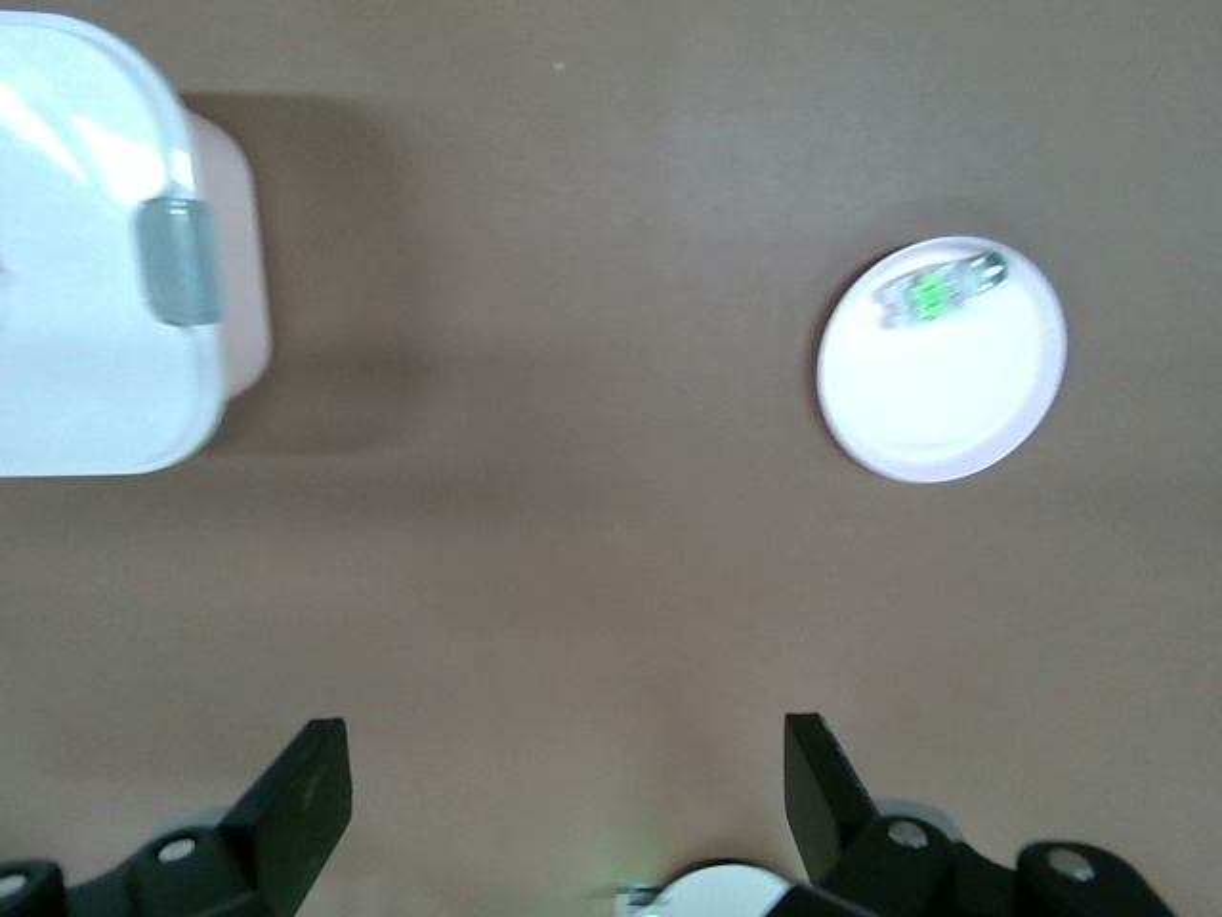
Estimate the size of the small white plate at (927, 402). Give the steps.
True span ≈ 18.7 cm
Edge pixels: (820, 360), (1064, 360)
Apparent span = 1064 - 820 = 244 px
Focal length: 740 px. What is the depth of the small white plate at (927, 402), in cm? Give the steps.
Distance from the camera = focal length × true span / apparent span = 740 × 18.7 / 244 = 56.7 cm
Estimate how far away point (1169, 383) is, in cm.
57.8
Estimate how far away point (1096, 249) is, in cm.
54.9
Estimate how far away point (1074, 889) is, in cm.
9.1
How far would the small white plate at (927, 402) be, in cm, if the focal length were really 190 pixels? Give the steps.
Distance from the camera = focal length × true span / apparent span = 190 × 18.7 / 244 = 14.6 cm
